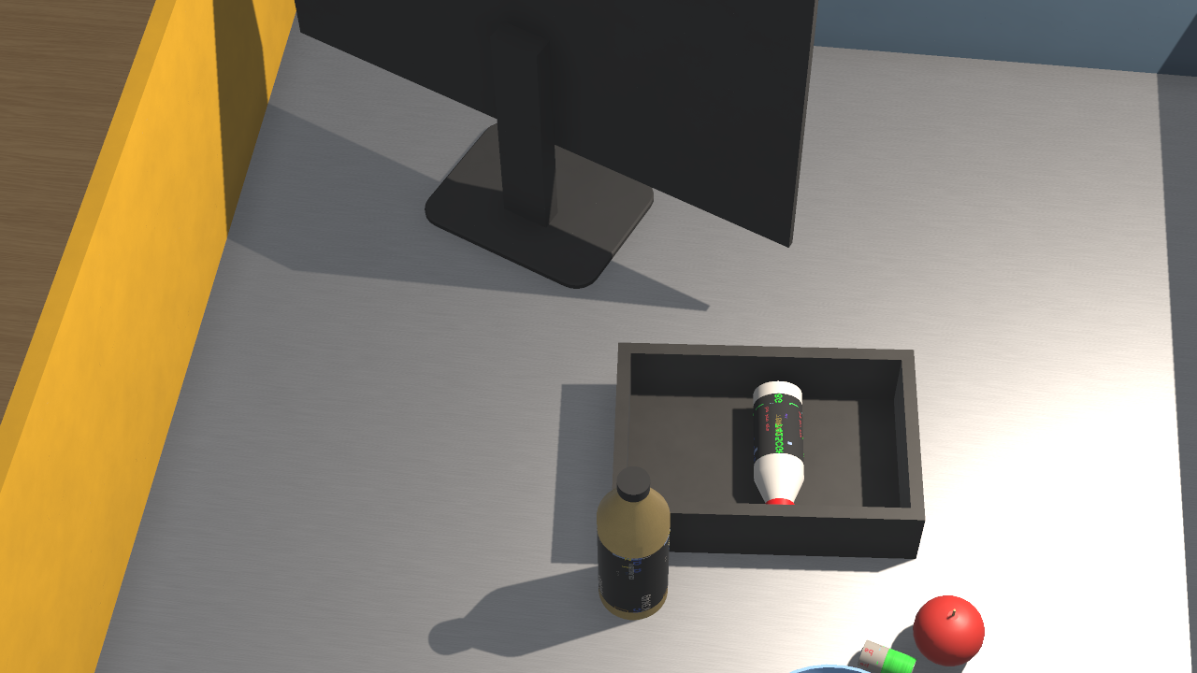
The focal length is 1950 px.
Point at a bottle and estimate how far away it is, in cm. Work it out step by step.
Location: (778, 442)
Endpoints: (754, 443), (802, 443)
Size in pixels = 802 - 754 = 48 px
Real size: about 4.8 cm
Distance from the camera = focal length * real size / size in pixels = 1950 * 4.8 / 48 = 195.0 cm
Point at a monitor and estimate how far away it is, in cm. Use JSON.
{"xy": [603, 102], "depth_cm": 198.3}
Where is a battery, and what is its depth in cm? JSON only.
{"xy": [885, 659], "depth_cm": 182.8}
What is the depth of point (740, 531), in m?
1.890
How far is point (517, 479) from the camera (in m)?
1.980
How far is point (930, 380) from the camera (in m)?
2.044
